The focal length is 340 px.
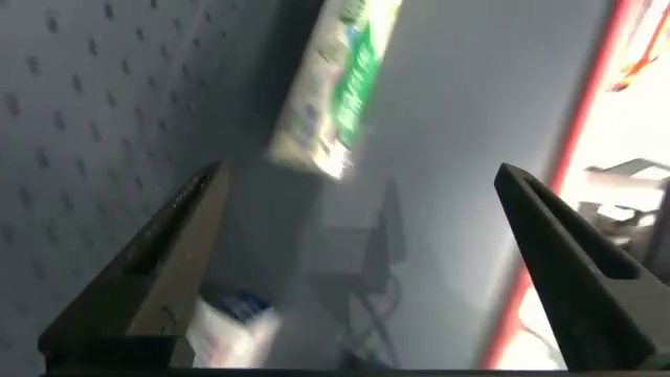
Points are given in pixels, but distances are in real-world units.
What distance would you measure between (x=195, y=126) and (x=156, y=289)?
0.888 ft

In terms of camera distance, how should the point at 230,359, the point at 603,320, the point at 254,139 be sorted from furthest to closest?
1. the point at 254,139
2. the point at 230,359
3. the point at 603,320

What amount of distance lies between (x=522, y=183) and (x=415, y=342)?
180 millimetres

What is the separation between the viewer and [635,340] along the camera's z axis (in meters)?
0.065

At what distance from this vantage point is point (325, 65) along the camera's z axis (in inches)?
9.67

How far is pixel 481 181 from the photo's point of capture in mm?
259

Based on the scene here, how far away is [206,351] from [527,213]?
0.693ft

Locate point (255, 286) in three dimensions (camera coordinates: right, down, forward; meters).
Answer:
(-0.065, 0.077, 0.278)

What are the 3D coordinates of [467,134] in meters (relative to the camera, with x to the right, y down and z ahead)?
(0.103, -0.045, 0.268)

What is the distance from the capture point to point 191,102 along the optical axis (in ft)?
1.008

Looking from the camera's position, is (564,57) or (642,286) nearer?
(642,286)

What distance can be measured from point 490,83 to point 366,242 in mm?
161

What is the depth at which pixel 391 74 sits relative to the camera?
0.289m

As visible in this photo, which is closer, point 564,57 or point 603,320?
point 603,320

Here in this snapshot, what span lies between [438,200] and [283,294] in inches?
5.61

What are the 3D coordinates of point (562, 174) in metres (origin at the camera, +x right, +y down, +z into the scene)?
(0.167, -0.013, 0.250)

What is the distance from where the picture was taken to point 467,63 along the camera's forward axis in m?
0.279

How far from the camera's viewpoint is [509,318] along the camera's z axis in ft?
0.801

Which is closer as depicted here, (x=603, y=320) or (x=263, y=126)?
(x=603, y=320)

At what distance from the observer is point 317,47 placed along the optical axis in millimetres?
249

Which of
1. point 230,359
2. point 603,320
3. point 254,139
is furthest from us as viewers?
point 254,139

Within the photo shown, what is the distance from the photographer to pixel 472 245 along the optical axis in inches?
9.92

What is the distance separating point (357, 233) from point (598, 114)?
19.9 cm
